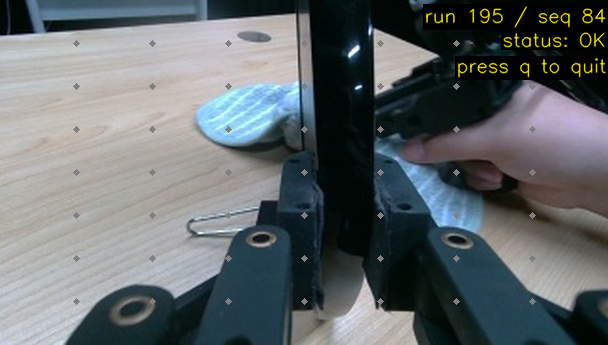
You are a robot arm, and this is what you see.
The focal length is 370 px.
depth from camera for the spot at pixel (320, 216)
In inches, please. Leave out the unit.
3
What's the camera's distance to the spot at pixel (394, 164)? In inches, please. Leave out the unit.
4
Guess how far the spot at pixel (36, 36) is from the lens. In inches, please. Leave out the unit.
17
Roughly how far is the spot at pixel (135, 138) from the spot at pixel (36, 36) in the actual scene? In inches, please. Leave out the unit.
10
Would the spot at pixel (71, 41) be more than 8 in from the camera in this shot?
Yes
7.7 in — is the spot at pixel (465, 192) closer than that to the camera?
No
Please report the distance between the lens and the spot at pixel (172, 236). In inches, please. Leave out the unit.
9
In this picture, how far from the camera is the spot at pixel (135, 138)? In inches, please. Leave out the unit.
11
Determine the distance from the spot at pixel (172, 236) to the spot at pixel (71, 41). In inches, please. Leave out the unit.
13
